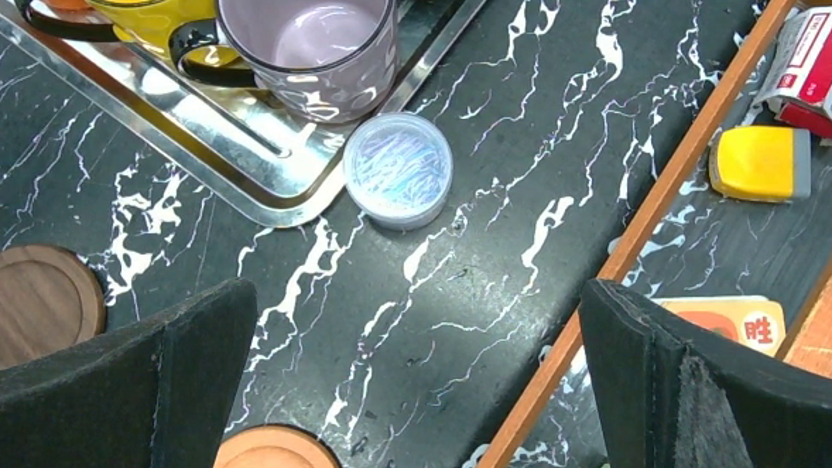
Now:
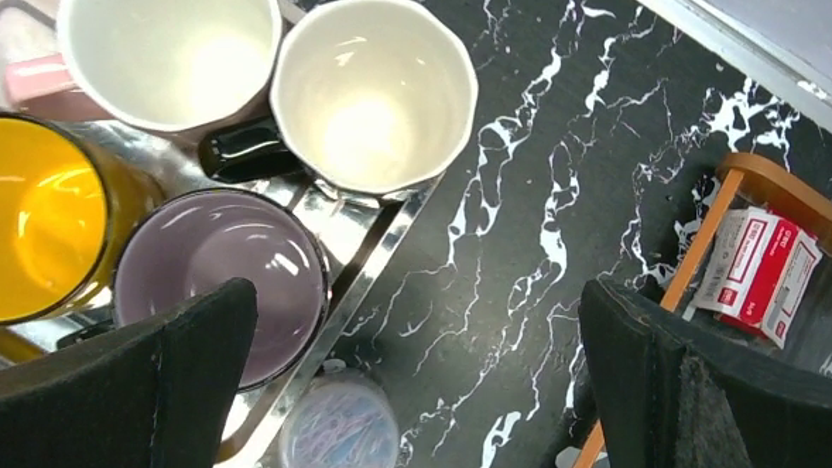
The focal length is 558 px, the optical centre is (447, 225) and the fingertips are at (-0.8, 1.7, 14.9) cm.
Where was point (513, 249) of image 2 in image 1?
[570, 49]
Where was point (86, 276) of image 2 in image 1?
out of view
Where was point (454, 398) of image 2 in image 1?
[508, 178]
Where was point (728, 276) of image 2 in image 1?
[787, 64]
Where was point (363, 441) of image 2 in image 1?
[420, 181]
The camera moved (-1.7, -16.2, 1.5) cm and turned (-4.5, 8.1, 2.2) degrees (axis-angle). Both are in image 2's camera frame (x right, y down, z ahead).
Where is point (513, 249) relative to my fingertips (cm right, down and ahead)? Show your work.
Match in image 1: (570, 49)
Lens distortion: small
Without the rotation = (570, 49) rotated by (4.5, -8.1, -2.2) degrees = (484, 0)
Shift in y = 0 - 249 = -249 px
Pixels from centre = 0 - 225 = -225 px
Depth = (focal length * move down - pixels from centre * move ahead) / shift = (558 * (-16.2) - (-225) * 1.5) / (-249) = (-9039.6 - (-337.5)) / (-249) = -8702.1 / (-249) = 34.9 cm
Right of the camera = (x - centre x) * depth / focal length = (513 - 447) * 34.9 / 558 = 4.1 cm
Down from the camera = (y - centre y) * depth / focal length = (249 - 225) * 34.9 / 558 = 1.5 cm
From the fingertips = (right, down, depth) - fingertips = (4.1, 1.5, 34.9) - (-0.8, 1.7, 14.9) = (4.9, -0.2, 20.0) cm
Would the fingertips close on that exact spot? no
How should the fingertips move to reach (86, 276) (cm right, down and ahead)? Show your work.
Match in image 1: out of view, so can't triangulate
Depth by eye: about 22.8 cm
Right of the camera: about -14.9 cm
Down from the camera: about 2.1 cm
From the fingertips = (right, down, depth) - fingertips = (-14.9, 2.1, 22.8) - (-0.8, 1.7, 14.9) = (-14.1, 0.4, 7.9) cm
Would the fingertips close on that exact spot? no
